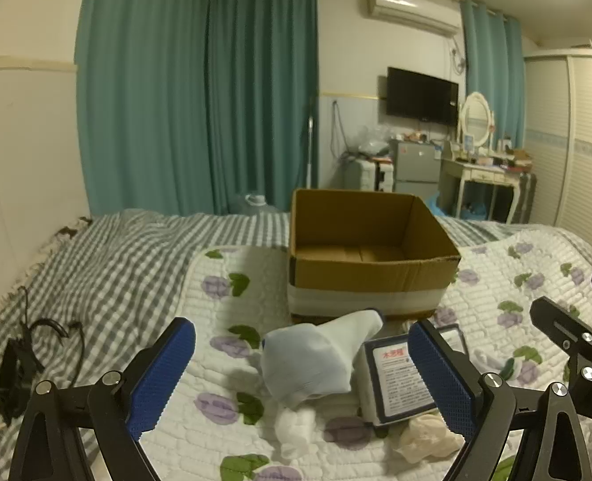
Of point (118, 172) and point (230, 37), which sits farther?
point (230, 37)

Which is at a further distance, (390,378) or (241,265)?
(241,265)

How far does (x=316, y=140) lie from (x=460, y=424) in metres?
2.263

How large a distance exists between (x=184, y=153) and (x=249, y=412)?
166.5 cm

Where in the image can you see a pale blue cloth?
(305, 359)

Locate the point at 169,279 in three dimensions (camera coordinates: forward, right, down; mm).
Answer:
(359, -181, 55)

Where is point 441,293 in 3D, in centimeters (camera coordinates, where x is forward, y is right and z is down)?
(32.3, 19.4, 7.0)

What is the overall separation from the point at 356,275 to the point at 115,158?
3.402 feet

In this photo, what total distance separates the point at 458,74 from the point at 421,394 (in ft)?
9.031

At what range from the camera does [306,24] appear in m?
1.760

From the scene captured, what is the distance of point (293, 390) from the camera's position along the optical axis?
0.211 metres

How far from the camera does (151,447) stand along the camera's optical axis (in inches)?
6.19

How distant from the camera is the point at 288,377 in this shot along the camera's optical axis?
21.6 centimetres

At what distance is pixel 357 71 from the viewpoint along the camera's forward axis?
190.0cm

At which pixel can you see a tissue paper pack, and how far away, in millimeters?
(395, 381), 214 millimeters

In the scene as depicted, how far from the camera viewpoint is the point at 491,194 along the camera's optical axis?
218.4 centimetres

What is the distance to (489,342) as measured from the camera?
0.290m

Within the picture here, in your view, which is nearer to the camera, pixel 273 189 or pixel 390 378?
pixel 390 378

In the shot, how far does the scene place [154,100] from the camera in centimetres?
110.6
